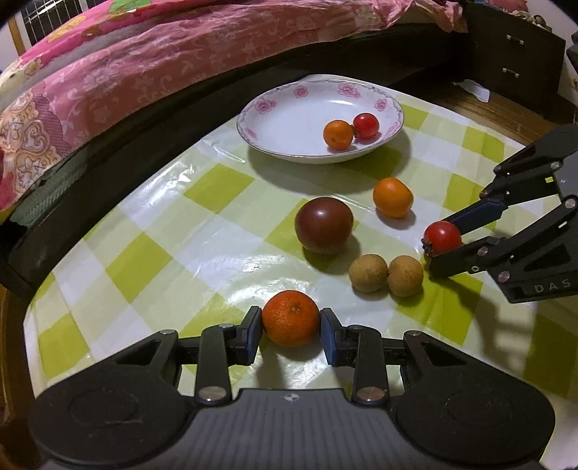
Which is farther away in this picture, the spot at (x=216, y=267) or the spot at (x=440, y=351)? The spot at (x=216, y=267).
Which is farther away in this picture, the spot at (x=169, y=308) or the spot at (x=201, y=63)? The spot at (x=201, y=63).
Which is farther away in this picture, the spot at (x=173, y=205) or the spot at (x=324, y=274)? The spot at (x=173, y=205).
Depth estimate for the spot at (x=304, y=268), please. 0.19 m.
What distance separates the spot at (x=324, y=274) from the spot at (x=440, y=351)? 0.11 m.
